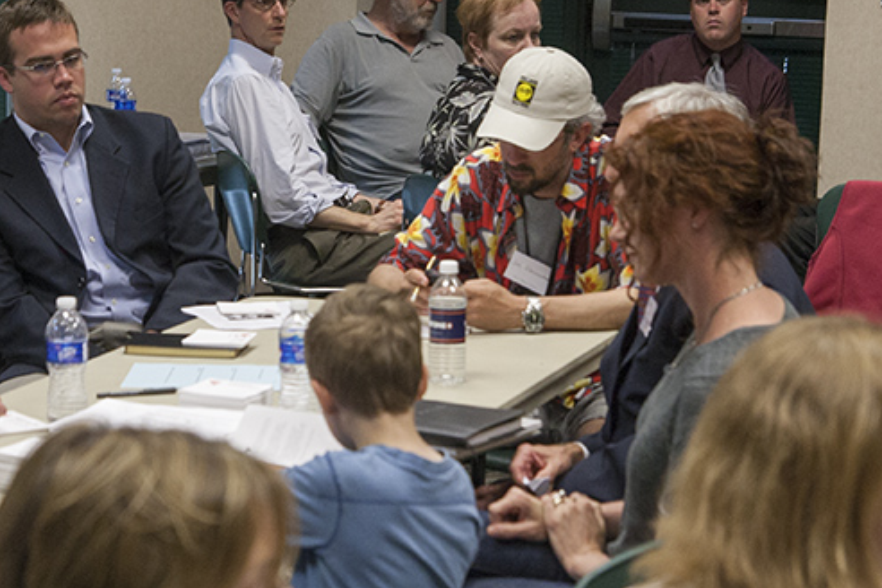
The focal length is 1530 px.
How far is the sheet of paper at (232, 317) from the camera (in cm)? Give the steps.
Endpoints: (182, 311), (290, 311)
True span: about 27.0 cm
Span in pixels = 290 - 182 = 108 px
Distance = focal length * true span / span in pixels = 1530 * 27.0 / 108 = 382.5 cm
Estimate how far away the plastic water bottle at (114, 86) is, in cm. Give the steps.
Endpoints: (116, 67), (114, 108)
True span: about 17.2 cm
Span in pixels = sqrt((116 - 114)^2 + (108 - 67)^2) = 41 px
Distance = focal length * true span / span in pixels = 1530 * 17.2 / 41 = 641.9 cm
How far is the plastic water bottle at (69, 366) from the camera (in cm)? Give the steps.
Endpoints: (64, 295), (68, 416)
True span: about 23.3 cm
Span in pixels = sqrt((68 - 64)^2 + (416 - 295)^2) = 121 px
Distance = focal length * true span / span in pixels = 1530 * 23.3 / 121 = 294.6 cm
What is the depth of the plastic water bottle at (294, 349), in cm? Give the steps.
Endpoints: (294, 301), (303, 411)
True span: about 22.0 cm
Span in pixels = sqrt((303 - 294)^2 + (411 - 301)^2) = 110 px
Distance = focal length * true span / span in pixels = 1530 * 22.0 / 110 = 306.0 cm
